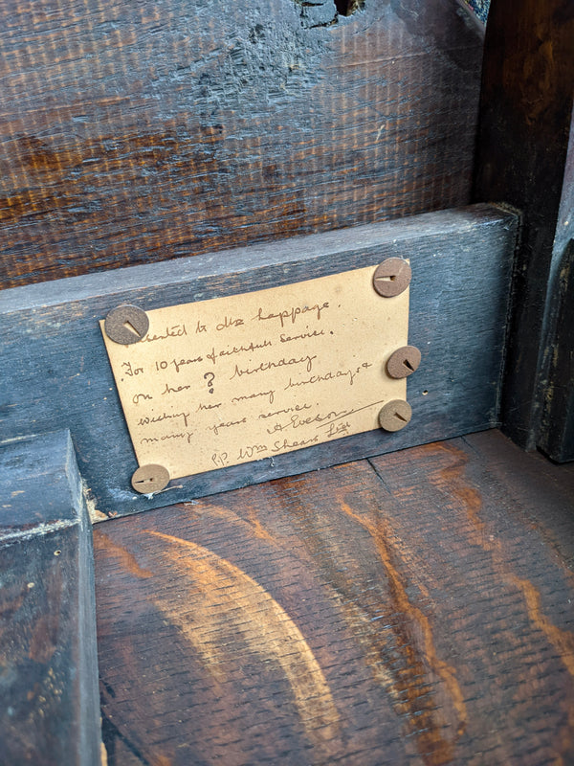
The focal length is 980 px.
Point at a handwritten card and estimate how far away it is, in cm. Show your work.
Position in the image: (261, 373)
Edge pixels: (123, 411), (405, 330)
Span in pixels = √((405 - 123)² + (411 - 330)²) = 293 px
Actual span ≈ 8.5 cm
Distance from the camera = focal length × actual span / span in pixels = 980 × 8.5 / 293 = 28.4 cm
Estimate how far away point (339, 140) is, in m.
0.28
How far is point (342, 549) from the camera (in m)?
0.28
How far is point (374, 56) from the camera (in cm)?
27.4
